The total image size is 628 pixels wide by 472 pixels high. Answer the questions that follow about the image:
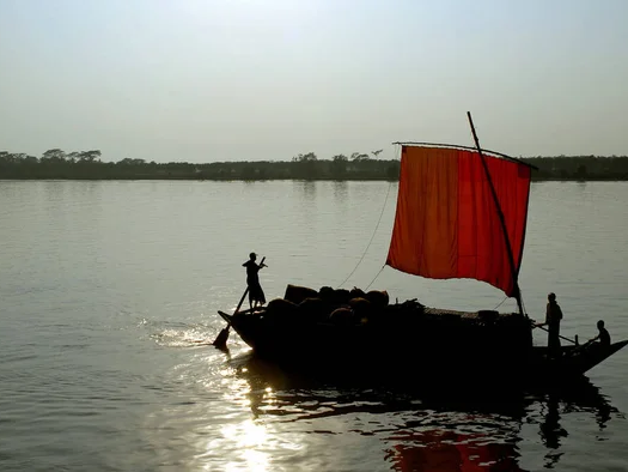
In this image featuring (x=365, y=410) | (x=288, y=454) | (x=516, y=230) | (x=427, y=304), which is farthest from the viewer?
(x=427, y=304)

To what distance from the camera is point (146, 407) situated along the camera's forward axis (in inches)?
794

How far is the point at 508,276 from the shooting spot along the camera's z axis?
24985 millimetres

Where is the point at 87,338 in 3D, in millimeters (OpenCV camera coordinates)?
(-8009, 3624, 28396)

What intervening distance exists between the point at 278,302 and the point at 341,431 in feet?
22.9

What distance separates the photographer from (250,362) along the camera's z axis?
25.2 m

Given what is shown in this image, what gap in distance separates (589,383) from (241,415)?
10055 millimetres

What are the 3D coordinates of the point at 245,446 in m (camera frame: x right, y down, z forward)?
(-1.48, 4.55, 17.32)

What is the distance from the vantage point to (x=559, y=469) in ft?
54.0

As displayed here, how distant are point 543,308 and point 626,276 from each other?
36.4ft

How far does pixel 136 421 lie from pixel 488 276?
12245 mm

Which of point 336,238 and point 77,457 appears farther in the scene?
point 336,238

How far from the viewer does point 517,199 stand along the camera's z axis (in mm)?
24794

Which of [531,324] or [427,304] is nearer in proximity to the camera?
[531,324]

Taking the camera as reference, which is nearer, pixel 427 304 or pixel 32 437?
pixel 32 437

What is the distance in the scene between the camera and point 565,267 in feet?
149

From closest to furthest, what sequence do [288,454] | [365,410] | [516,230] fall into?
[288,454], [365,410], [516,230]

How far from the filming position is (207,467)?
16.1 metres

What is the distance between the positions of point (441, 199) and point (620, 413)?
918 centimetres

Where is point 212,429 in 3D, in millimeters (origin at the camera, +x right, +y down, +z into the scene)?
(-2353, 4473, 18508)

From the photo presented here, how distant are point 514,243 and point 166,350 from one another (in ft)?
38.8

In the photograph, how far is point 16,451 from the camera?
17118 millimetres

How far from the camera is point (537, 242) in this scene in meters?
60.2
